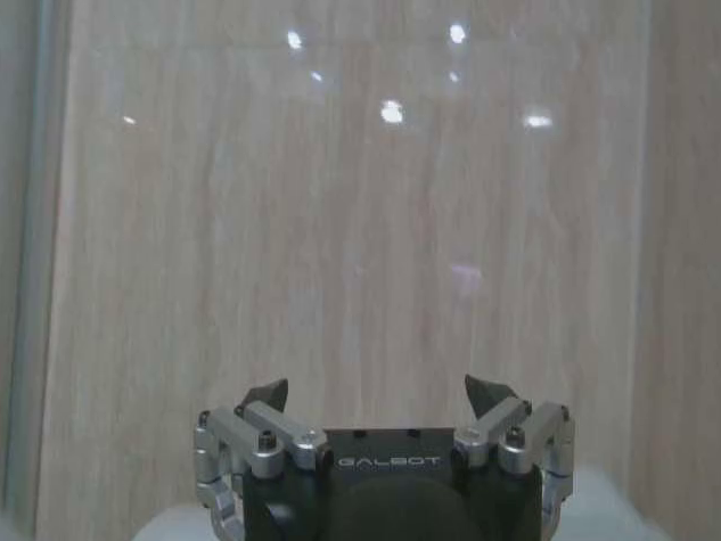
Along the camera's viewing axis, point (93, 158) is 78.5cm out.
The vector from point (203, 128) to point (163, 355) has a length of 33.7cm.
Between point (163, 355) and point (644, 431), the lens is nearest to point (644, 431).
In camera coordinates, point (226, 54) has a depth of 70.7cm.
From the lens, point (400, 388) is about 61.3cm away.
